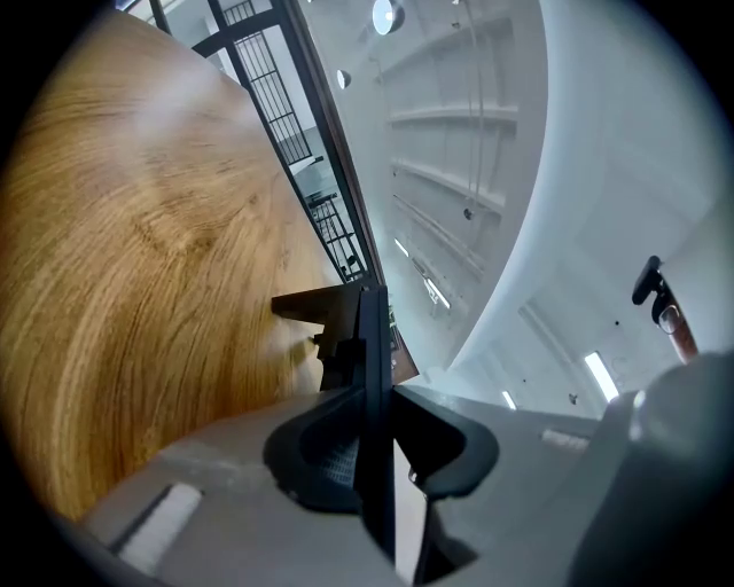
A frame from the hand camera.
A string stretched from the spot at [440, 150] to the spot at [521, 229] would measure 3.51 m.
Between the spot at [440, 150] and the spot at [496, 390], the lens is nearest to the spot at [440, 150].
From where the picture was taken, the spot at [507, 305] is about 2.27 m away.
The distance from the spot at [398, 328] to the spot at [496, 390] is 3.46 m.
